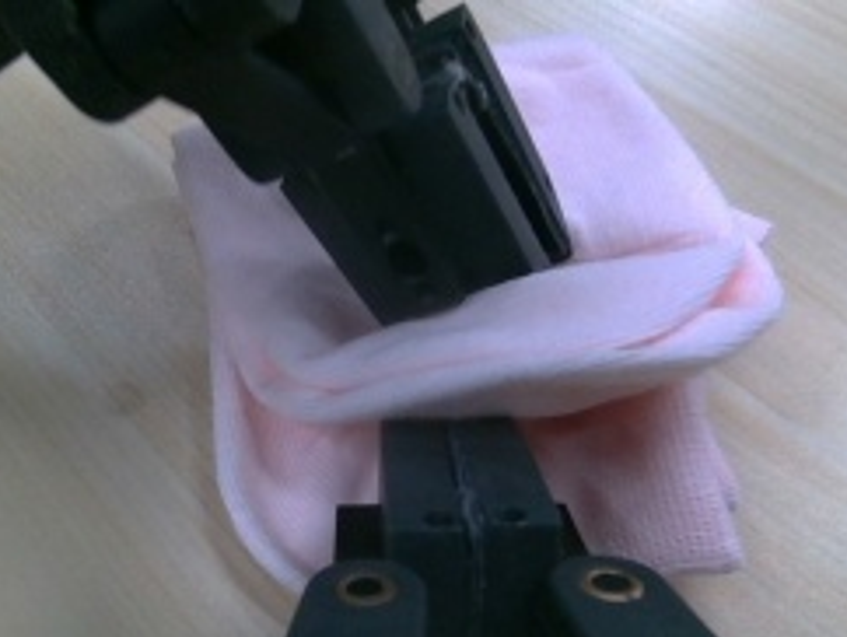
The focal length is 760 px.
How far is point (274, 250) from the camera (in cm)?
11.8
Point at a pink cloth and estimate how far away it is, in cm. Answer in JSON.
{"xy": [572, 348], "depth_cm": 8.9}
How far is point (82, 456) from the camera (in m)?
0.119
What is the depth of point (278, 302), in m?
0.111
